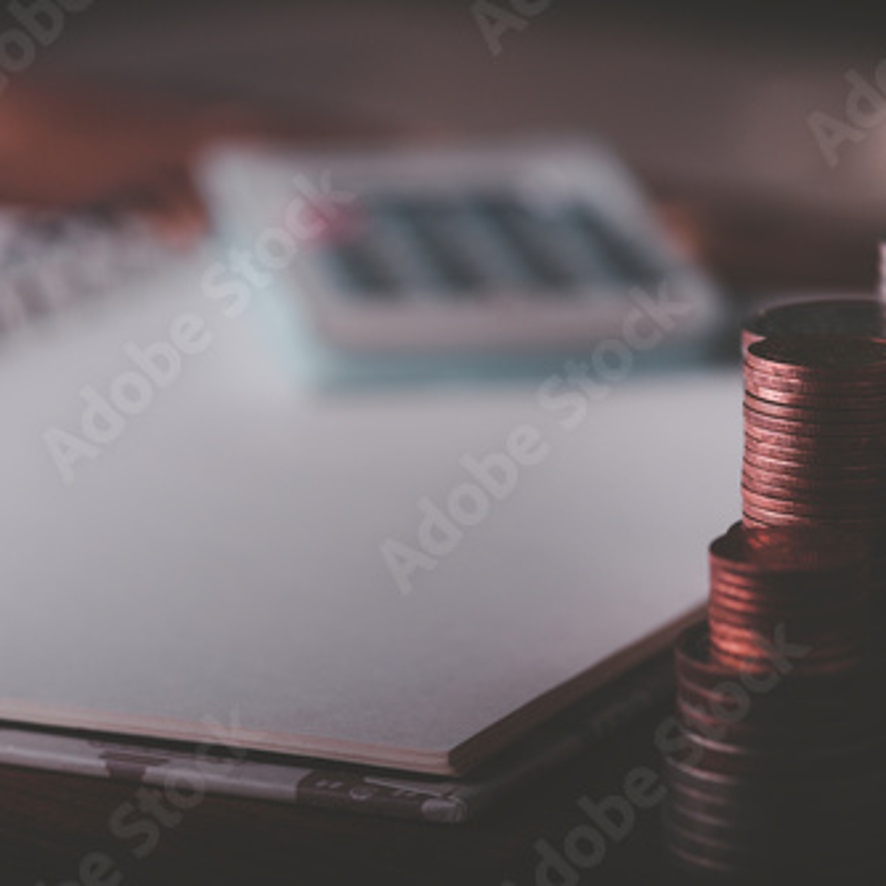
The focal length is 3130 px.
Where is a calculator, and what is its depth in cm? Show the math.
Location: (454, 261)
Edges: (216, 224), (714, 287)
Size in the image = sqrt((714 - 216)^2 + (287 - 224)^2) = 502 px
Real size ≈ 9.8 cm
Depth = focal length * real size / size in the image = 3130 * 9.8 / 502 = 61.1 cm
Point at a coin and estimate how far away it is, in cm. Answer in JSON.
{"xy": [847, 322], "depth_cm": 40.5}
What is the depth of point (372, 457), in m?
0.530
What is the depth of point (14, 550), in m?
0.476
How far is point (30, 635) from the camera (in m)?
0.432
